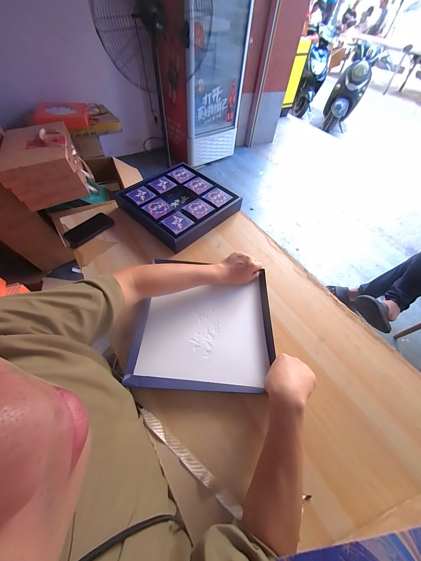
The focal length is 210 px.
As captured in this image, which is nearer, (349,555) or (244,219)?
(349,555)

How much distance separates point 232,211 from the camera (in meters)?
0.817

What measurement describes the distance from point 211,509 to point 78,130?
240.1 cm

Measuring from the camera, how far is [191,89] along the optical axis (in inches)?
66.13

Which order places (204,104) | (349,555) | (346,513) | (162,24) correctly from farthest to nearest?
(204,104) > (162,24) > (346,513) > (349,555)

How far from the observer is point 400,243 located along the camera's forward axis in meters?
2.104

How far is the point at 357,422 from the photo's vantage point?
46.2 centimetres

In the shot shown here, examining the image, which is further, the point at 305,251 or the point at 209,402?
the point at 305,251

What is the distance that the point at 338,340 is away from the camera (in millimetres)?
560

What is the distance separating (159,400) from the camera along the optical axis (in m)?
0.465

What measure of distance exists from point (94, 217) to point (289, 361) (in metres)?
0.774

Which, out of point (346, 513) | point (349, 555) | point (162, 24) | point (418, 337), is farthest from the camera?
point (418, 337)

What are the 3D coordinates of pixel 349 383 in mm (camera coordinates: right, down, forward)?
(331, 243, 501)

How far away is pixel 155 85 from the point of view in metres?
1.498

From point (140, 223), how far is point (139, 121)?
193.7 cm

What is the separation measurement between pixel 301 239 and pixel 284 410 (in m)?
1.859

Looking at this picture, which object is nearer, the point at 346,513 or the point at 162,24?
the point at 346,513

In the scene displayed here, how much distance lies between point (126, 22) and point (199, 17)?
0.575 meters

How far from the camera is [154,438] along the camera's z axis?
423 mm

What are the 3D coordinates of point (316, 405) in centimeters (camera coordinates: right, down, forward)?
(23.6, 27.9, 47.1)

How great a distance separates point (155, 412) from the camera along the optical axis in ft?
1.480

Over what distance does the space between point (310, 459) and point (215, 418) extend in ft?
0.662

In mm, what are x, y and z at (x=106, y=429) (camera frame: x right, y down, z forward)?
(-149, 214, 303)
